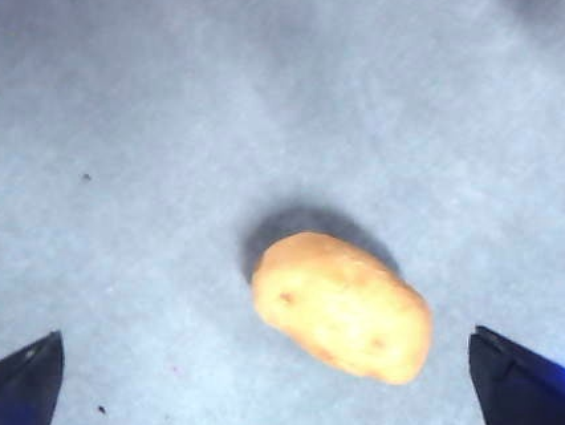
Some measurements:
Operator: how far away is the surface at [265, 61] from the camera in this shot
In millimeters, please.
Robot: 314 mm
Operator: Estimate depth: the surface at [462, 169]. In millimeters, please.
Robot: 331 mm
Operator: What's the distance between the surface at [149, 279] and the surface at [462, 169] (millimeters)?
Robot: 178 mm
